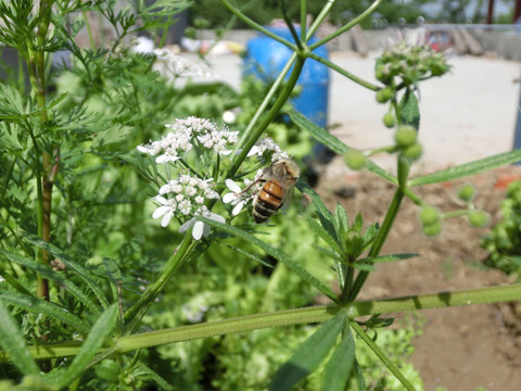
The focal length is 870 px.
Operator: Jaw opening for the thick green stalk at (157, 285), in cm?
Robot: 0.2
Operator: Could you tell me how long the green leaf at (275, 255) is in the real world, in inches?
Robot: 1.0
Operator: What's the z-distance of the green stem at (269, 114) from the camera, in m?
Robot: 0.157
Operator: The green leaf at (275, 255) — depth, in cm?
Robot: 14.2
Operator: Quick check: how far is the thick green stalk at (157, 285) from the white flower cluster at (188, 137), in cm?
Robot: 3.2
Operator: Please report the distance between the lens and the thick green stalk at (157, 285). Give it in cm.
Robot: 16.1
